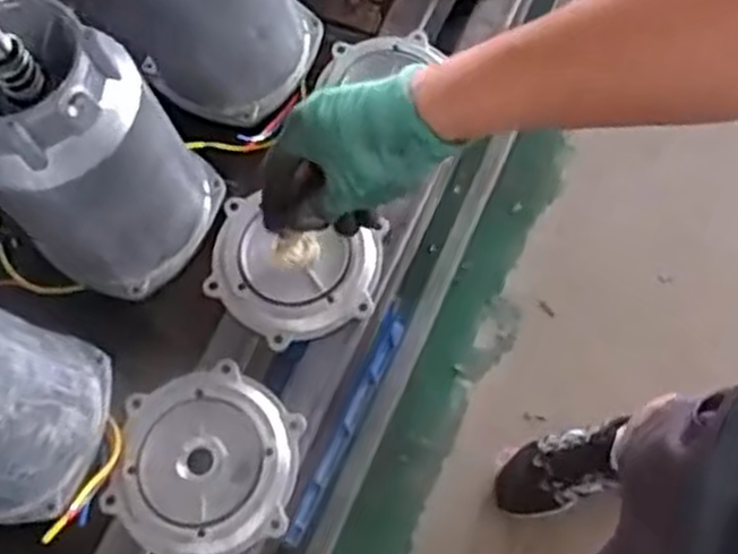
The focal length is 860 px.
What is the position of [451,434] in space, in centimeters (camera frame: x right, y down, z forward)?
(13.6, 25.7, 142.5)

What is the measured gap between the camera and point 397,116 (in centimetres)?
49.0

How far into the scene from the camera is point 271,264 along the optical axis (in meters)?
0.646

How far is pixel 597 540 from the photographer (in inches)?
51.76

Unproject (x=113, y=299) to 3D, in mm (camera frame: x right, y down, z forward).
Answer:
(-191, 16, 666)

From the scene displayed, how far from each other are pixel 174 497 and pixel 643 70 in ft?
1.345

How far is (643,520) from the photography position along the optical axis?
0.589 meters

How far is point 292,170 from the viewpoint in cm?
54.2

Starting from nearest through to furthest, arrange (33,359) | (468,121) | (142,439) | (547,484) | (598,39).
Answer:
(598,39) < (468,121) < (33,359) < (142,439) < (547,484)

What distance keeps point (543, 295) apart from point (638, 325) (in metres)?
0.173

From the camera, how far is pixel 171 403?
2.053 feet

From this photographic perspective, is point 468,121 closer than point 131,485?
Yes

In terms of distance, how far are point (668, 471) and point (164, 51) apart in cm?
56.2

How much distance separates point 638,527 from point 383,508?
32.57 inches

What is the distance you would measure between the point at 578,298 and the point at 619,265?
9.4cm

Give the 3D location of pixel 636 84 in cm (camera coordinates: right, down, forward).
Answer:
(13.9, -10.0, 43.2)

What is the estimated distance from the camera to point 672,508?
556 millimetres

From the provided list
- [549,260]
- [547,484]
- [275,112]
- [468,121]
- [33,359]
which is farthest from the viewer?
[549,260]

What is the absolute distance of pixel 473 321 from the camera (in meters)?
1.485

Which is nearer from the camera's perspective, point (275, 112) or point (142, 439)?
point (142, 439)

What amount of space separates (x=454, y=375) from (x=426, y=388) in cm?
5.4

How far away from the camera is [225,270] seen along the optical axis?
2.171ft
